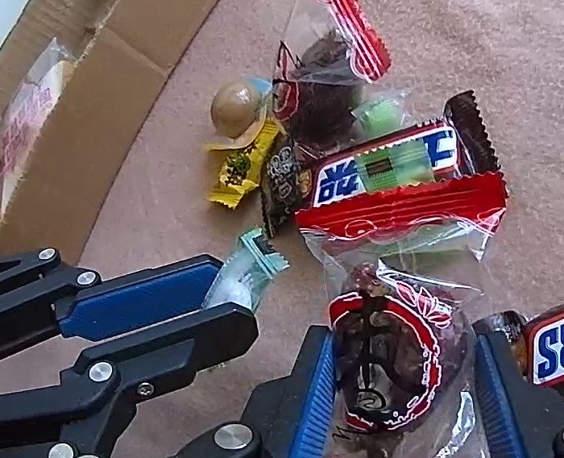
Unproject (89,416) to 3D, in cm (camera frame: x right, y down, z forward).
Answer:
(-4.7, 4.3, 10.6)

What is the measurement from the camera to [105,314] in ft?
0.47

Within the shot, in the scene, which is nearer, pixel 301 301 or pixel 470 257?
pixel 470 257

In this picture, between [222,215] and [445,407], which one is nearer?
[445,407]

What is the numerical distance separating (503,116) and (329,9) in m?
0.07

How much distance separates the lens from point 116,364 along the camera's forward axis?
0.12m

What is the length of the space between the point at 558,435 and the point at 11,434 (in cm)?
11.5

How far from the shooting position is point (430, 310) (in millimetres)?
109

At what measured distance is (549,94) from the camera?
0.16m

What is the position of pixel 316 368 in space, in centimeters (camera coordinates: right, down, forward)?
(0.6, 2.9, 10.1)

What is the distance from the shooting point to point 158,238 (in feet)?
0.82

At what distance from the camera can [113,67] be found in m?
0.25

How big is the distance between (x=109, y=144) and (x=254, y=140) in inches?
4.00

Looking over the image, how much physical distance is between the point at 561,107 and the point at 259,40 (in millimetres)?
162

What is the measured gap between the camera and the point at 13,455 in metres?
0.09

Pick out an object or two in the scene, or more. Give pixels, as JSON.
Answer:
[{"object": "clear red-edged snack packet", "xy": [398, 362]}]

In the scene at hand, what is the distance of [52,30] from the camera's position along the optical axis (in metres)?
0.36

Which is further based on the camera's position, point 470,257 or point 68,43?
point 68,43
